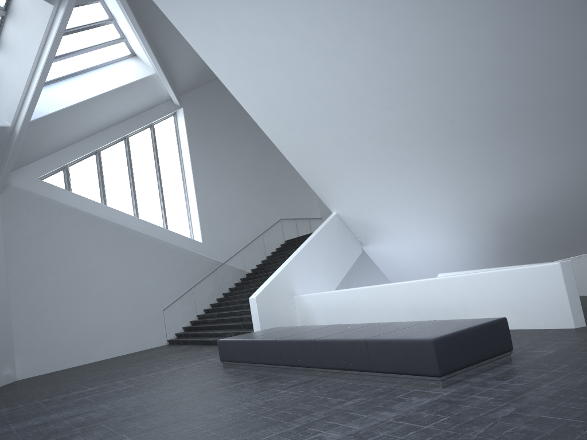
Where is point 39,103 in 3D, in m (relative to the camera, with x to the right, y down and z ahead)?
(-7.59, -3.48, 15.22)

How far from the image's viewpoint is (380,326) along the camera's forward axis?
8.03 metres

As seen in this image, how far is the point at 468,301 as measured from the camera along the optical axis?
9899 mm

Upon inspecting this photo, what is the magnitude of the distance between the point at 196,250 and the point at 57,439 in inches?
564

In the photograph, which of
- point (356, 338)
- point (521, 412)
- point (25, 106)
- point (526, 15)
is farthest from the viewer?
point (25, 106)

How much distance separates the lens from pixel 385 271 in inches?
835

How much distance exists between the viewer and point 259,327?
43.4ft

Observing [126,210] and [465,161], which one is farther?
[126,210]

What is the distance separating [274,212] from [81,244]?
10003 mm

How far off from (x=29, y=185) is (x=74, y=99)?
10.1 ft

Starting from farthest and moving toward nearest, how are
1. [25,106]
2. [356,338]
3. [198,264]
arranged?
1. [198,264]
2. [25,106]
3. [356,338]

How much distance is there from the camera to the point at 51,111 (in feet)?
50.1

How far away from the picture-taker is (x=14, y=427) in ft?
25.3

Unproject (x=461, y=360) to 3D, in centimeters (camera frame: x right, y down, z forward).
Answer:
(200, 167, 605)

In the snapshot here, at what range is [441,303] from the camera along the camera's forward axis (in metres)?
10.4

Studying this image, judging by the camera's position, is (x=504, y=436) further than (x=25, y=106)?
No

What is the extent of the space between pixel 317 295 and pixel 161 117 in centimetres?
1101

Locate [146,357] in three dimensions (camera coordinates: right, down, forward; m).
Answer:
(-4.42, 4.12, 15.27)

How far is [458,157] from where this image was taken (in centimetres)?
1160

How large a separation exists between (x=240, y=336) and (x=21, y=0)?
9552 millimetres

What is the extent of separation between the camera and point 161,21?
16408 millimetres

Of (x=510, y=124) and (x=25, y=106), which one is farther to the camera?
(x=25, y=106)

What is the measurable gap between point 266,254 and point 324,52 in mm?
14059
